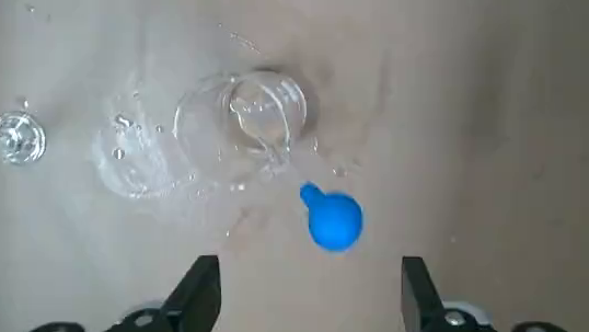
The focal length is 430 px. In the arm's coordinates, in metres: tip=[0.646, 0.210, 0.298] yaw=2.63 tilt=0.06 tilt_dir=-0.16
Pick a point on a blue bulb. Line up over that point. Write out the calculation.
Blue bulb: pixel (336, 217)
Going straight down, the gripper lands at: (344, 135)
Offset right in the image ≈ 0.002 m
Offset up in the image ≈ -0.015 m
Image right, in the arm's axes = (cos(yaw), sin(yaw)) = (cos(2.63), sin(2.63)) = (-0.872, 0.490)
Image up, in the arm's axes = (-sin(yaw), cos(yaw)) = (-0.490, -0.872)
Move = offset right · image right + offset up · image up = 0.002 · (-0.872, 0.490) + (-0.015) · (-0.490, -0.872) = (0.006, 0.014) m
Goal = tip + move = (0.646, 0.210) + (0.006, 0.014) = (0.652, 0.224) m
Distance to move = √(0.006² + 0.014²) = 0.015 m
Lined up already (within 0.02 m)? 0.015 < 0.02, so yes
